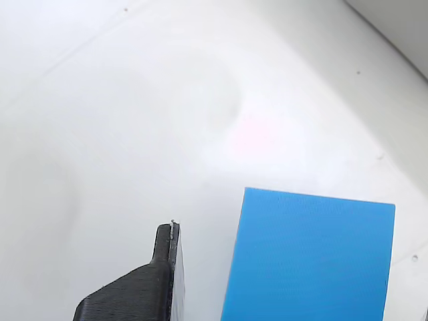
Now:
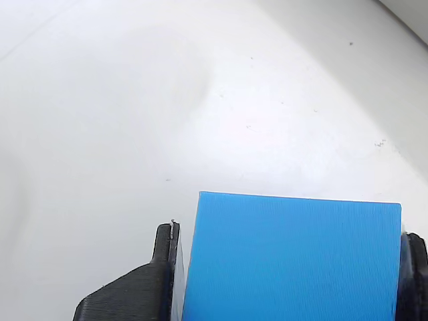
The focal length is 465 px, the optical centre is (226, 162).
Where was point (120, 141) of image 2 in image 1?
[161, 150]
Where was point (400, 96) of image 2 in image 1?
[398, 118]
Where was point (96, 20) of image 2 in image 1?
[136, 41]
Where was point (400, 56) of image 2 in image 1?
[399, 83]
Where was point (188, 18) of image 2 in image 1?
[219, 45]
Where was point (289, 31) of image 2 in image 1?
[306, 59]
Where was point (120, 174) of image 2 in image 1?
[162, 178]
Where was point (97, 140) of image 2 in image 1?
[141, 148]
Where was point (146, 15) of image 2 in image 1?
[181, 40]
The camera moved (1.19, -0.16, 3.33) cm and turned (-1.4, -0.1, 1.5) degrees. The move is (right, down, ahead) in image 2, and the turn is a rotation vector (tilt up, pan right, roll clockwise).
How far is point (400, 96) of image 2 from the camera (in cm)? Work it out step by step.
In image 1: (398, 118)
Lens distortion: too large to triangulate
Depth by eye ≈ 17.1 cm
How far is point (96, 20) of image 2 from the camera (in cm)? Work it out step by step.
In image 1: (136, 41)
Lens distortion: too large to triangulate
Depth by eye ≈ 20.0 cm
